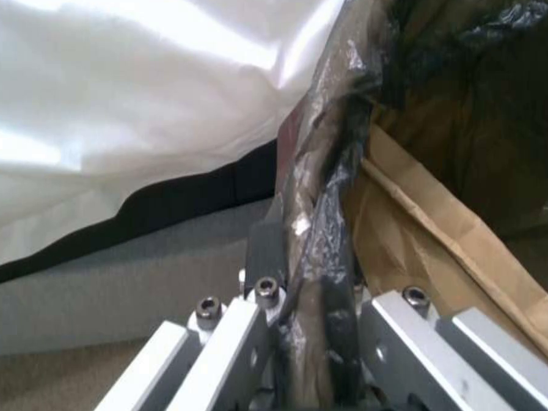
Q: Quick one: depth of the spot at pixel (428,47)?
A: About 16.4 centimetres.
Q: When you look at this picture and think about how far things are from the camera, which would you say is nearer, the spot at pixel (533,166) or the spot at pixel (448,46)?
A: The spot at pixel (448,46).
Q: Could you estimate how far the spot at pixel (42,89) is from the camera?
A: About 19.3 centimetres.
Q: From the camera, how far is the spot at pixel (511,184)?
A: About 22.2 centimetres.
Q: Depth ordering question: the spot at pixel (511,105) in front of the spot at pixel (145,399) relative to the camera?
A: No.
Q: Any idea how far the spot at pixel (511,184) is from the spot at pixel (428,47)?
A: About 12.0 centimetres.
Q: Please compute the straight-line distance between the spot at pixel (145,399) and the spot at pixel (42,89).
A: About 19.8 centimetres.
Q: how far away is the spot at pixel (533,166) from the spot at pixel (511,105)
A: About 4.3 centimetres.
